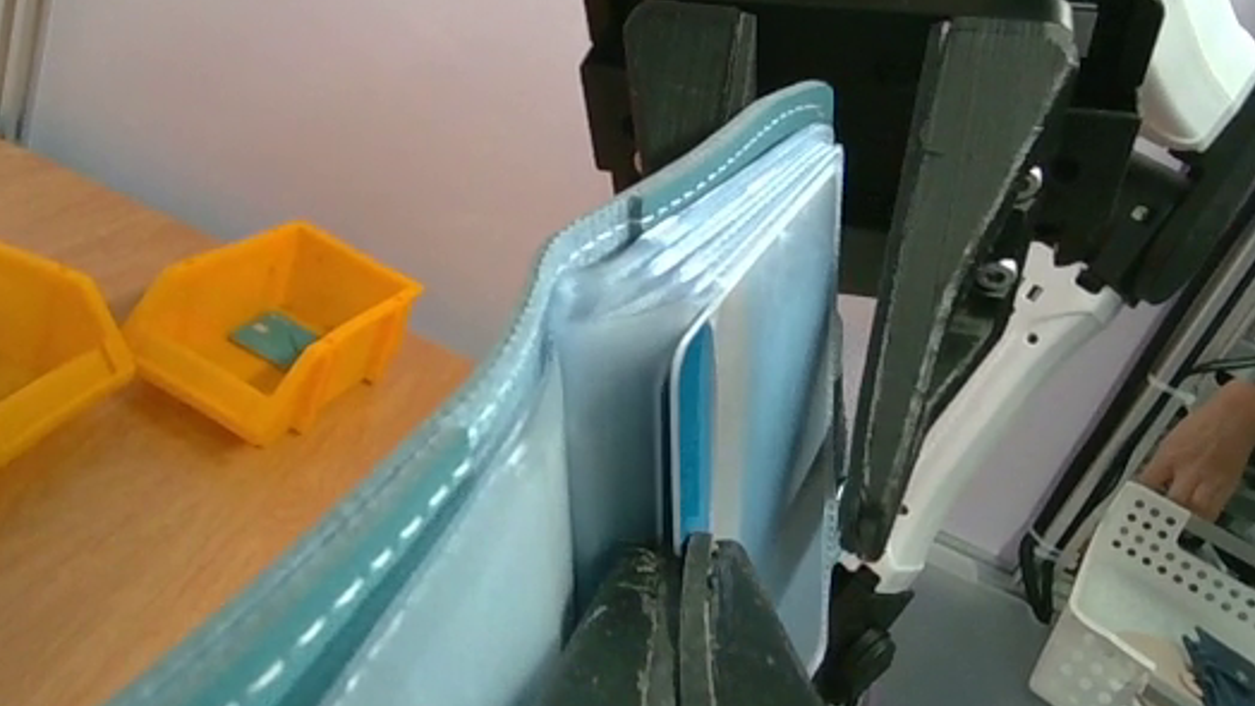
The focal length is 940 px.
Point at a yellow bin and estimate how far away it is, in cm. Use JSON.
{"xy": [288, 278], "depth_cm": 73.7}
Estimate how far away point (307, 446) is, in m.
0.629
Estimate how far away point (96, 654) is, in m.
0.445
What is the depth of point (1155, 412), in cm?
76.4
